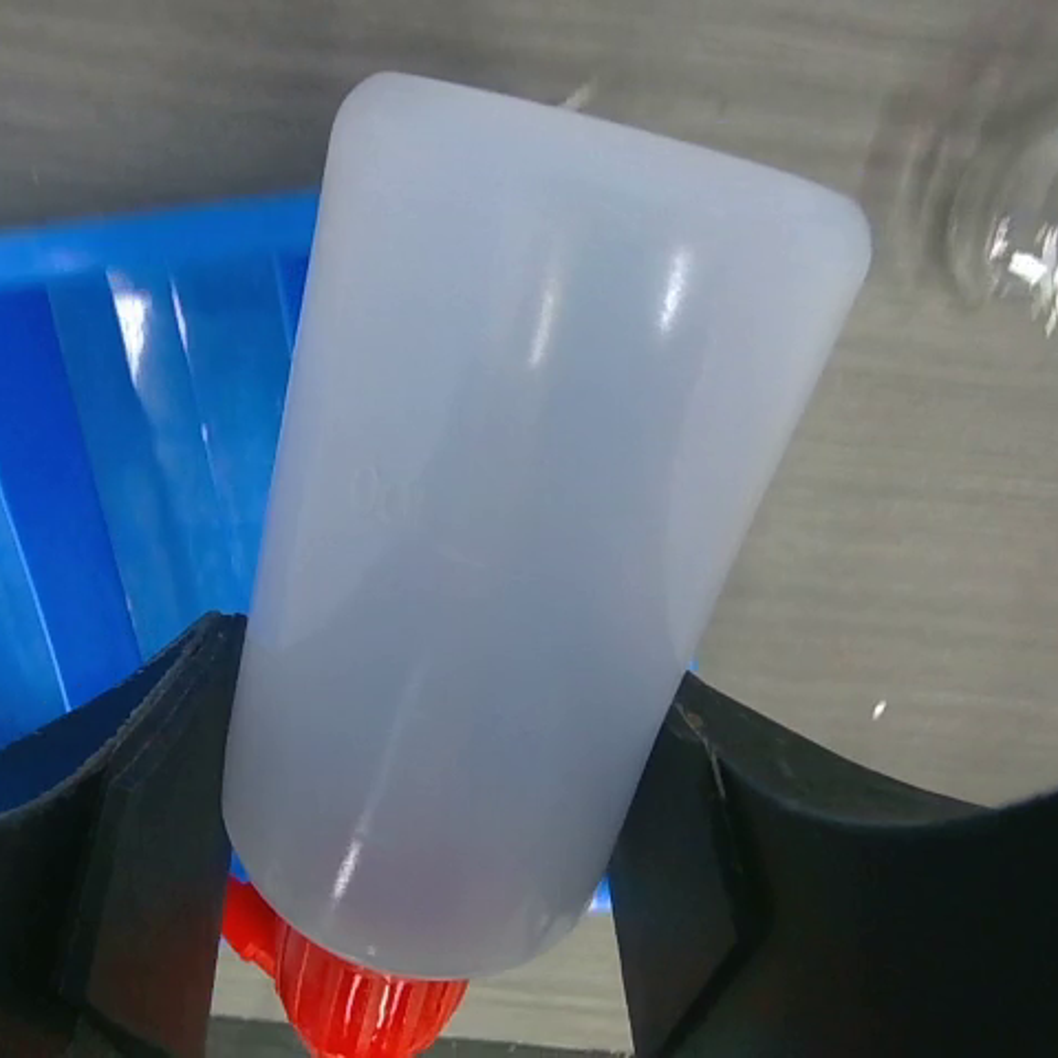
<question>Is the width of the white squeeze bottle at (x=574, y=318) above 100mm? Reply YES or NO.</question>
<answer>NO.</answer>
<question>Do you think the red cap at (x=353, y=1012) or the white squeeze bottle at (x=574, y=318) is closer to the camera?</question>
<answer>white squeeze bottle</answer>
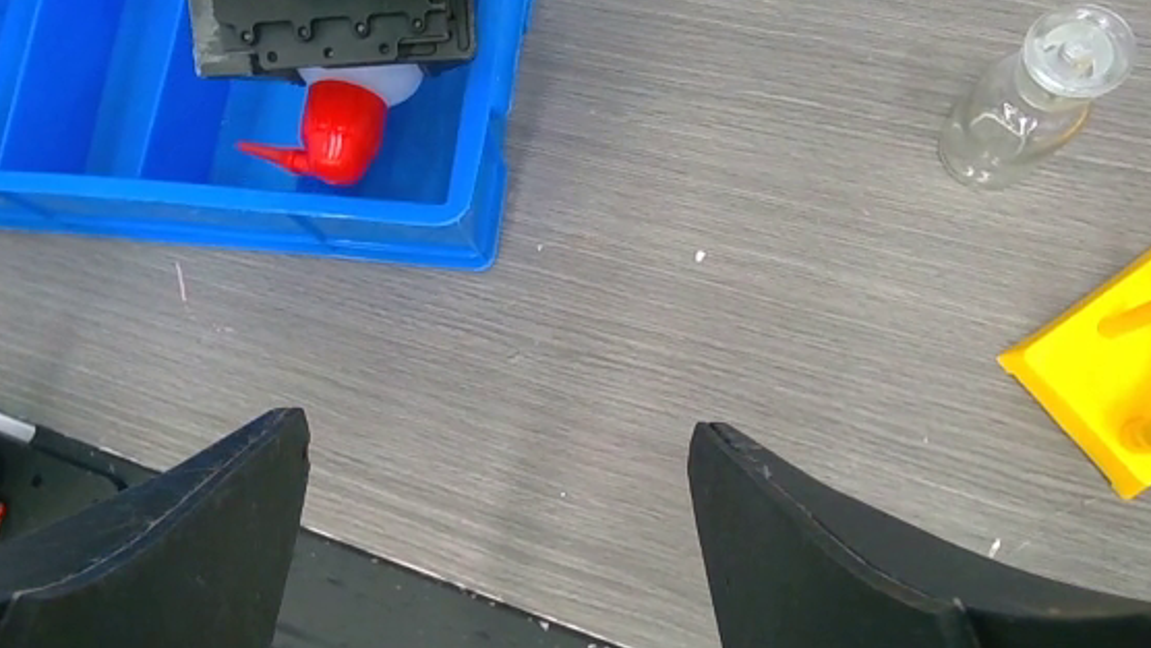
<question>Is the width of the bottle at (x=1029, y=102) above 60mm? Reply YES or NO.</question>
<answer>NO.</answer>
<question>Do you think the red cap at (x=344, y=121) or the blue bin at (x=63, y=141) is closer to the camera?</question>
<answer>red cap</answer>
